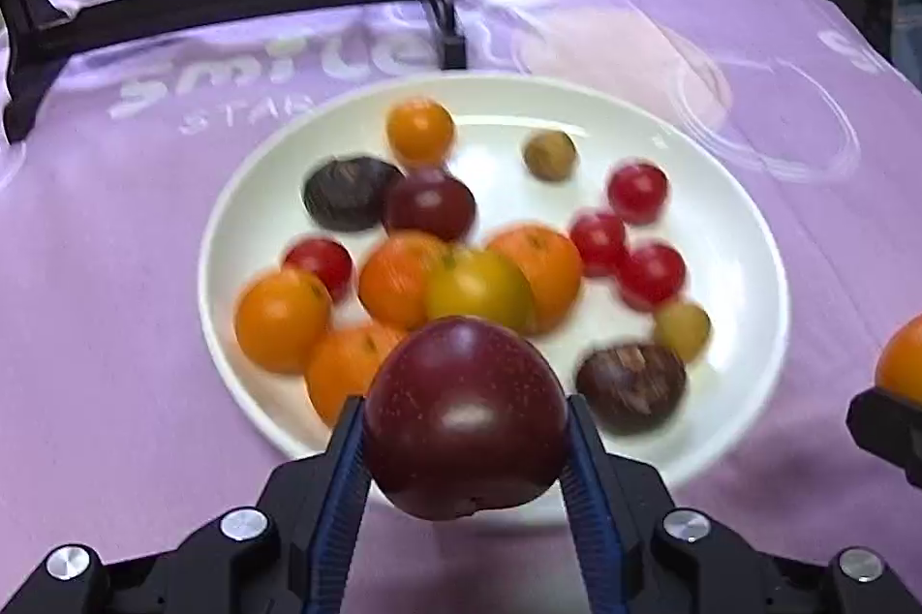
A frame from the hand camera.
[INFO] estimated width of the dark purple fruit at pixel (463,409): 3.6 cm.
[INFO] greater camera distance (the dark purple fruit at pixel (463,409), the white plate): The white plate.
